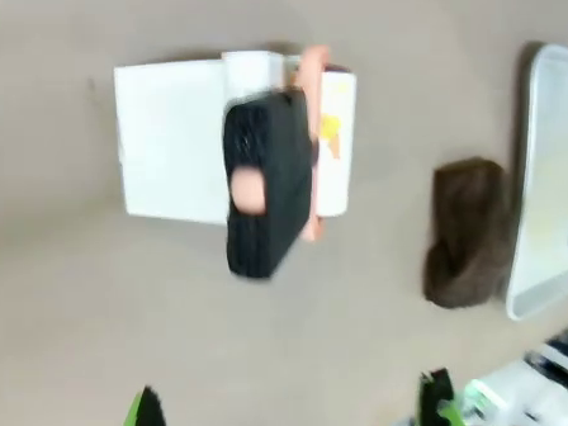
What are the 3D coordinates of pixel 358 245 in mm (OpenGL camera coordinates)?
(69, -29, -424)

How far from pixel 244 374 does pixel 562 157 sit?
50.6 cm

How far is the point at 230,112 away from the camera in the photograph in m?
0.185

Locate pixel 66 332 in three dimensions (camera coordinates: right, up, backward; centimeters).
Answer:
(-16.5, -9.0, -31.5)

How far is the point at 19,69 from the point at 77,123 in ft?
0.182

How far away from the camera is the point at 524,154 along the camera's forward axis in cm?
48.8

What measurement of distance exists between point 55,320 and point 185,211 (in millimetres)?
135

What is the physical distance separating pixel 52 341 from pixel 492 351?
0.579 m

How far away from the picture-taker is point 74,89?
0.275m

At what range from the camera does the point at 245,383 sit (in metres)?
0.408

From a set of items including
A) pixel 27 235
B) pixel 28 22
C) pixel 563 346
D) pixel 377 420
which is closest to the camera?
pixel 28 22

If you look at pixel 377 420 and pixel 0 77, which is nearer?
pixel 0 77

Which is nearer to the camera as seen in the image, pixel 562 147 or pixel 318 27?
pixel 318 27

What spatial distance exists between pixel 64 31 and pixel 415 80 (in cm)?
29.9

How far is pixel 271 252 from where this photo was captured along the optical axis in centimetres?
20.9

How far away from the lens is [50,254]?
295 mm

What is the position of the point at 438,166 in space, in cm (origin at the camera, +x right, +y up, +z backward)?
(15.5, 4.8, -44.7)

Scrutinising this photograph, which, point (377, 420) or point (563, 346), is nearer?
point (377, 420)

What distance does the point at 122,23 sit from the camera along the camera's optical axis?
0.277m

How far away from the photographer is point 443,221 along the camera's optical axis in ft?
1.491

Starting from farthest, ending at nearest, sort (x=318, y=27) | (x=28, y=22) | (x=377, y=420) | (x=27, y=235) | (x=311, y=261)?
1. (x=377, y=420)
2. (x=311, y=261)
3. (x=318, y=27)
4. (x=27, y=235)
5. (x=28, y=22)

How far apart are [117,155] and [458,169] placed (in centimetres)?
33.2

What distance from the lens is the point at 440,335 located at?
0.530m
